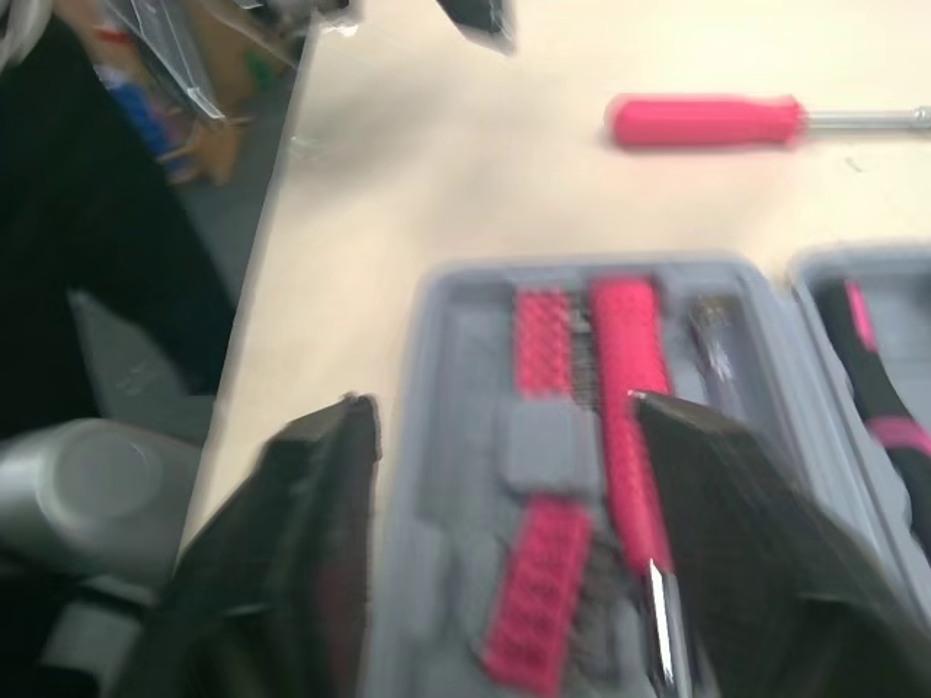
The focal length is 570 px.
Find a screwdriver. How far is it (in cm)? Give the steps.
Position in the image: (642, 122)
Edge pixels: (768, 101), (768, 144)
Apparent size = 144 - 101 = 43 px
Actual size ≈ 1.9 cm
Distance from the camera = focal length * actual size / apparent size = 570 * 1.9 / 43 = 25.2 cm
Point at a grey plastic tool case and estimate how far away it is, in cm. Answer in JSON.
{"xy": [454, 509], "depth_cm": 16.7}
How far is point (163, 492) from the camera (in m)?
0.351
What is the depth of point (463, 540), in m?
0.161
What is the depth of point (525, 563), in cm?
15.0
